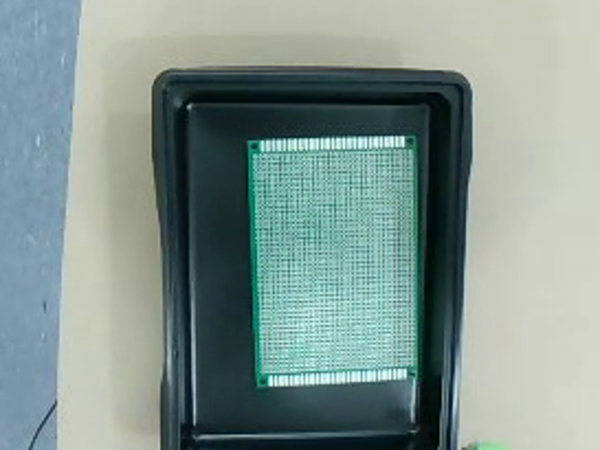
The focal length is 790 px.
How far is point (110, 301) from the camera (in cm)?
37.3
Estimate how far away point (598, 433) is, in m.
0.40
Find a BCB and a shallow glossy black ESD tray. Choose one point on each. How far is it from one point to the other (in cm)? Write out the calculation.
BCB: pixel (337, 260), depth ≈ 37.1 cm
Shallow glossy black ESD tray: pixel (168, 277), depth ≈ 33.8 cm
Gap across the image ≈ 7.6 cm
Depth gap = 37.1 - 33.8 = 3.3 cm
Total distance = sqrt(gap across the image^2 + depth gap^2) = sqrt(7.6^2 + 3.3^2) = 8.3 cm
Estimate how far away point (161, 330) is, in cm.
34.3
